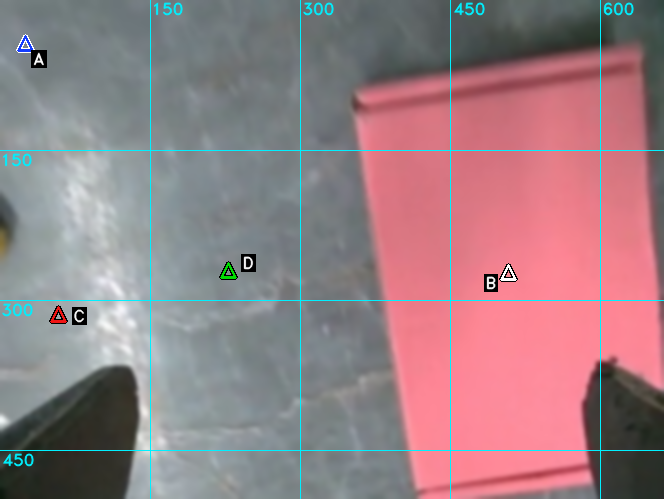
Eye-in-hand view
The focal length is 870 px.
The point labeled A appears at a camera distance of 27.1 cm.
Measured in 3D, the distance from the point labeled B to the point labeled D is 9.1 cm.
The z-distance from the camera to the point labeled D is 28.2 cm.
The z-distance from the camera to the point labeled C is 28.9 cm.
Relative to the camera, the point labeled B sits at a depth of 25.0 cm.
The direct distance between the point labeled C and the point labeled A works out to 8.7 cm.
